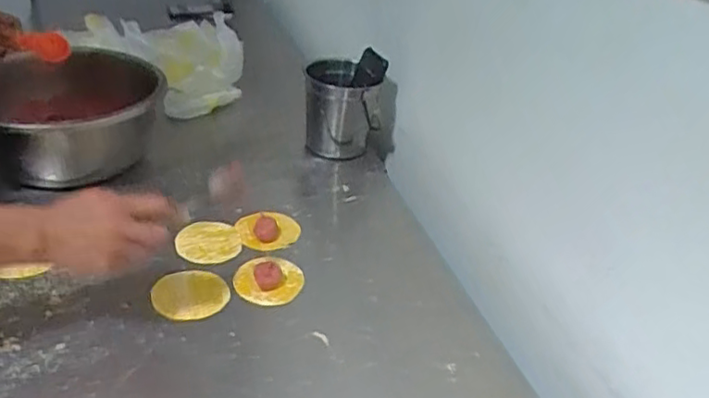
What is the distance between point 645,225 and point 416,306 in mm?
263

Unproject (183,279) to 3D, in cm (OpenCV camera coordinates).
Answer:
(-19.7, 9.2, 70.4)

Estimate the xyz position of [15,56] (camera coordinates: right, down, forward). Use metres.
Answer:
(-0.566, -0.237, 1.016)

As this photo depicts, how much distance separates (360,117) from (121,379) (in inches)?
20.21

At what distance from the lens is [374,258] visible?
0.769 m

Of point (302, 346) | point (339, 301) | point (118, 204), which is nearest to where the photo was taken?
point (118, 204)

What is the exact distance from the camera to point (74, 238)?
0.587 metres

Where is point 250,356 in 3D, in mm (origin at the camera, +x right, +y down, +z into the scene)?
(-109, 165, 638)

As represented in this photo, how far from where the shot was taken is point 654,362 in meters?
0.590

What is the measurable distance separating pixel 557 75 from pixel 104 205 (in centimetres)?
51.4

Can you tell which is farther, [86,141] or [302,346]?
[86,141]

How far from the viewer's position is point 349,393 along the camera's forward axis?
0.603 m

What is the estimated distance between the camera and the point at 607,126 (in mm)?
690

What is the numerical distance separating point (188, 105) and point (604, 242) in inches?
27.01

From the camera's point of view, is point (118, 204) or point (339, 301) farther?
point (339, 301)

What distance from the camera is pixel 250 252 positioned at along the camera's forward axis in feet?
2.473

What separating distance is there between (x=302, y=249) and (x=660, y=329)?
16.49 inches

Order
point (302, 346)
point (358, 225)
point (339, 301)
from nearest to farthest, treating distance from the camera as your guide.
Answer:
point (302, 346) < point (339, 301) < point (358, 225)

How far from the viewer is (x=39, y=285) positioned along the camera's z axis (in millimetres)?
693

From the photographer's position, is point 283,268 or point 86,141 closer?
point 283,268

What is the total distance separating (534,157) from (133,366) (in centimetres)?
51.3

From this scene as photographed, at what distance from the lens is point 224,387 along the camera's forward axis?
1.960 ft

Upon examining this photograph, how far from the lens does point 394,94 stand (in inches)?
37.98
